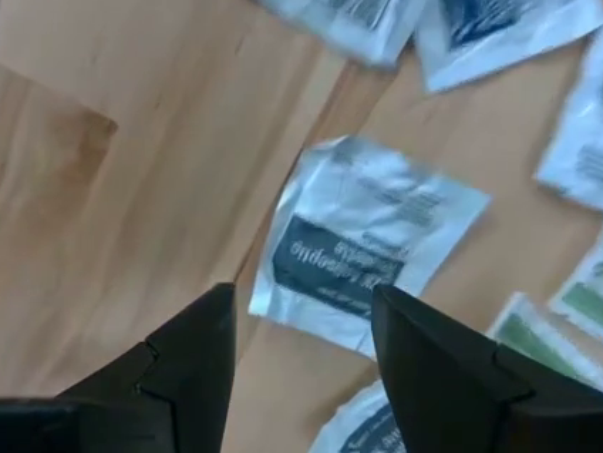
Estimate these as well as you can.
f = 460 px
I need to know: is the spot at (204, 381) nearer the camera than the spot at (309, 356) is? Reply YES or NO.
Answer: YES
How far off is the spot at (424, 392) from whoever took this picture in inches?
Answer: 3.1
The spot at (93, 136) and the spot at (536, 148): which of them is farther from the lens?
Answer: spot at (536, 148)
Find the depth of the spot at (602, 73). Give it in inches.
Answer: 4.9
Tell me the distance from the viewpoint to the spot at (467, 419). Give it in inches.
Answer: 2.6
